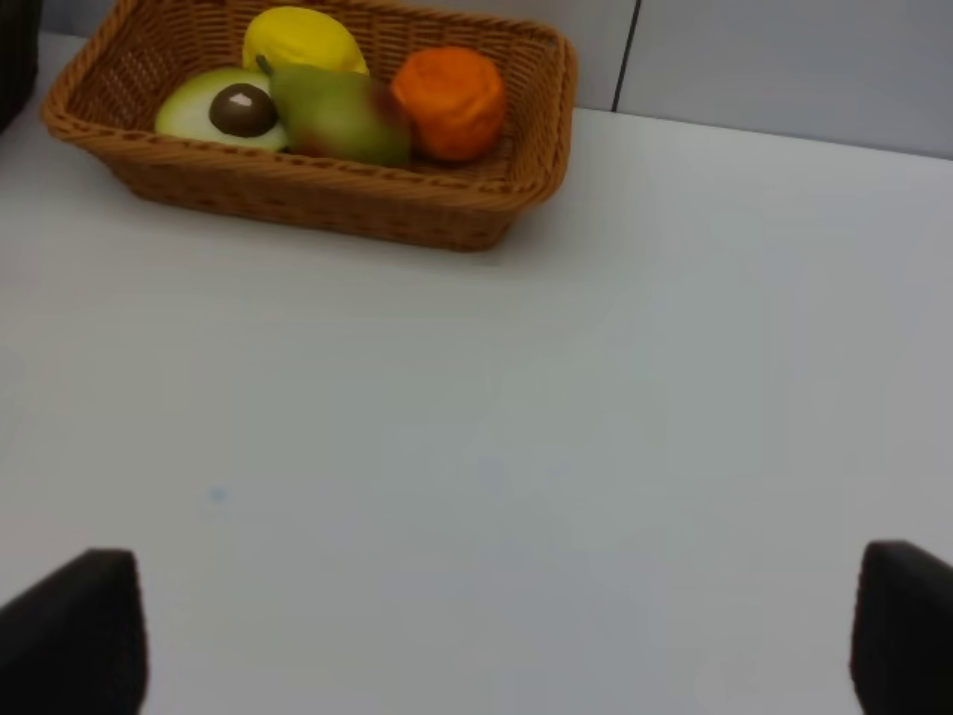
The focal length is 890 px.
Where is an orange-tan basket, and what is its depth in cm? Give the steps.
Position in the image: (328, 201)
Endpoints: (62, 71), (570, 148)
Apparent span = √((570 - 62)² + (148 - 71)²) = 514 px
Real span ≈ 29.7 cm
Distance = focal length · real span / apparent span = 890 · 29.7 / 514 = 51.4 cm
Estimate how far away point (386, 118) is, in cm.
52.0
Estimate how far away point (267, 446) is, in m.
0.45
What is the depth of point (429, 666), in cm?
37.7
